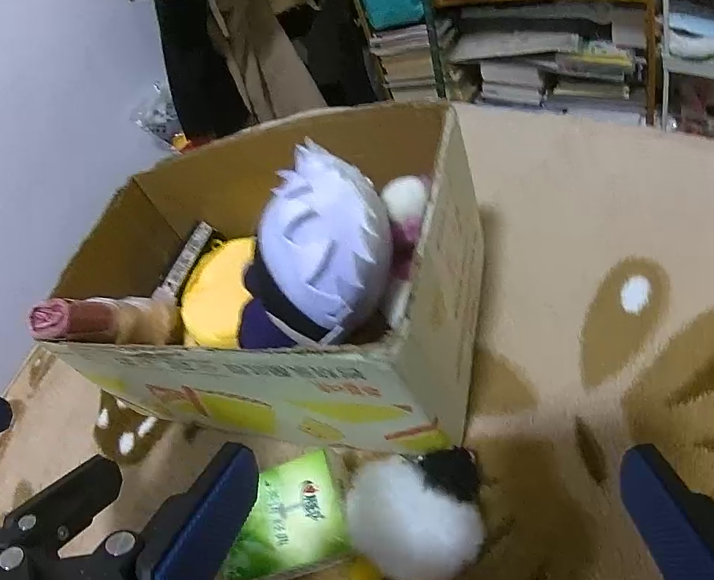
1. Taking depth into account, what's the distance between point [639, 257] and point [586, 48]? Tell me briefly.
They're about 85.2 centimeters apart.
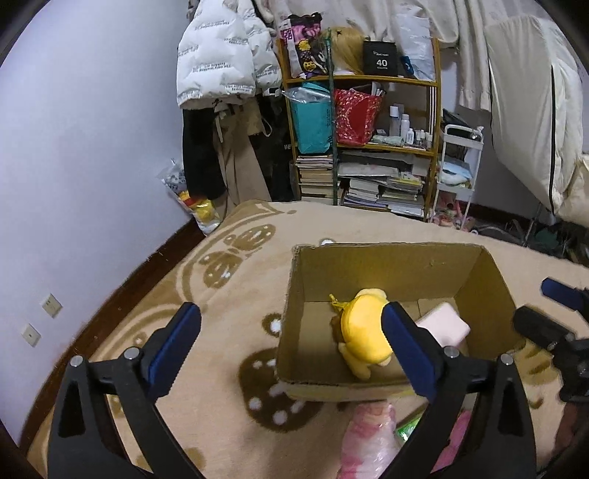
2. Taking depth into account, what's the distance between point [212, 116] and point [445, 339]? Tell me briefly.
They're about 106.3 centimeters apart.
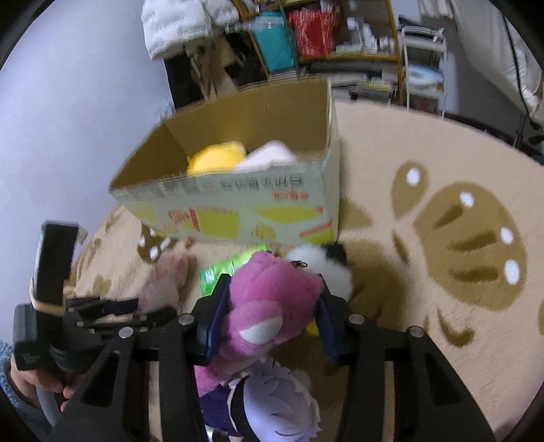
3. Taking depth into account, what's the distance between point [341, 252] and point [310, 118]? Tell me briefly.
They're about 15.8 centimeters apart.
